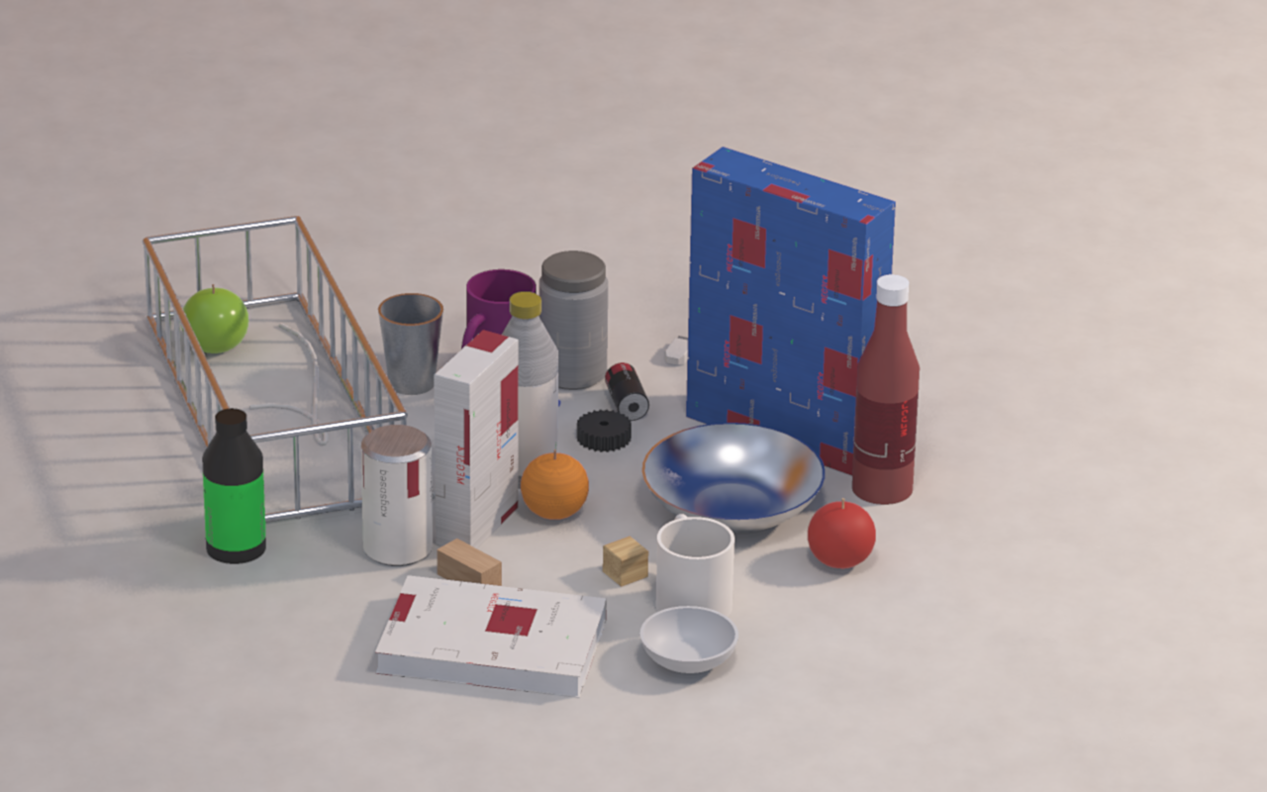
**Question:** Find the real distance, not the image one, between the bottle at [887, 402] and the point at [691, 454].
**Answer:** Close to 0.21 metres.

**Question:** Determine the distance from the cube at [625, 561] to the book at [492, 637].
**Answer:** They're about 0.17 metres apart.

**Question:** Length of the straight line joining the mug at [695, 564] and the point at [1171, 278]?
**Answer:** Roughly 0.85 metres.

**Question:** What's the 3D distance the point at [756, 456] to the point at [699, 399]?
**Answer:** About 0.11 metres.

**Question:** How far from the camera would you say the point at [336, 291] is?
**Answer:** That's 4.27 metres.

